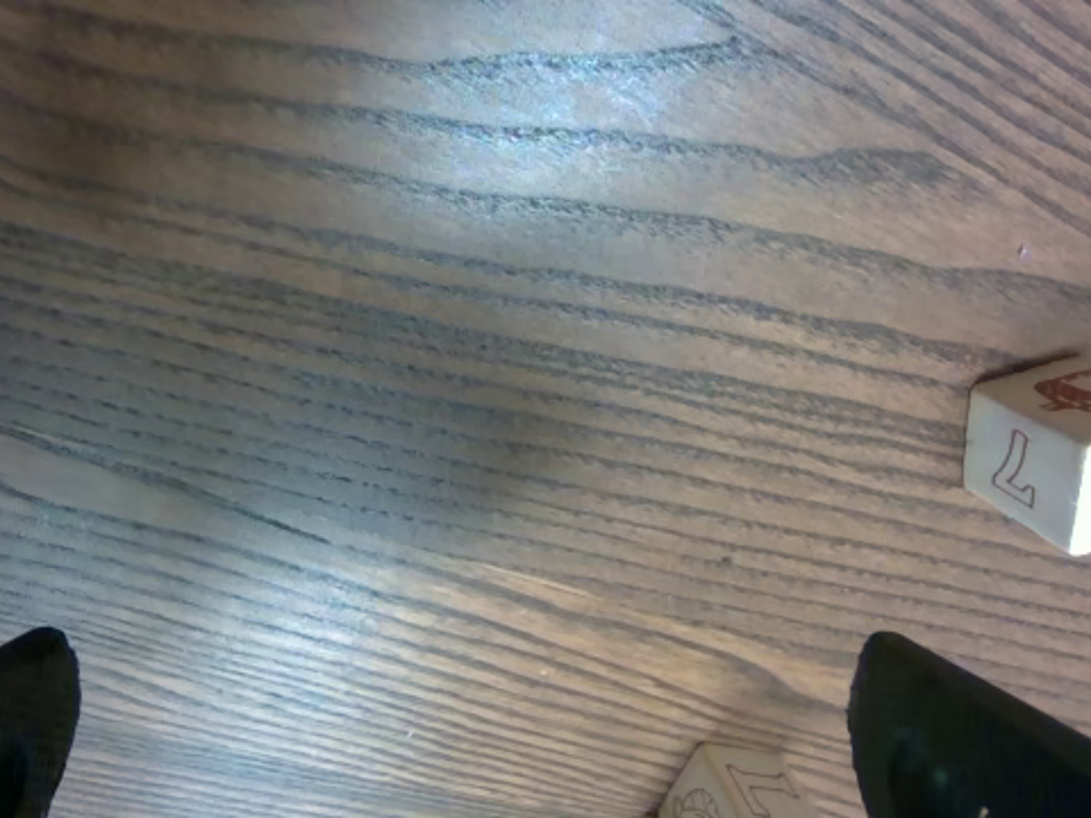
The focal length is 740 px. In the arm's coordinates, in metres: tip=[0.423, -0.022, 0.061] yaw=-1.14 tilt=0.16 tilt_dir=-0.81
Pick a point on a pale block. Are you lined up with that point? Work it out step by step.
Pale block: pixel (1073, 421)
Spot straight below the gripper: (401, 445)
Offset right in the image ≈ 0.138 m
Offset up in the image ≈ 0.008 m
Image right, in the arm's axes = (cos(yaw), sin(yaw)) = (cos(-1.14), sin(-1.14)) = (0.418, -0.909)
Image up, in the arm's axes = (-sin(yaw), cos(yaw)) = (0.909, 0.418)
Move = offset right × image right + offset up × image up = 0.138 × (0.418, -0.909) + 0.008 × (0.909, 0.418) = (0.065, -0.122) m
New position = tip + move = (0.423, -0.022) + (0.065, -0.122) = (0.488, -0.144) m
Length of the move = √(0.065² + (-0.122)²) = 0.138 m
Lined up (within 0.02 m)? 0.138 ≥ 0.02, so no
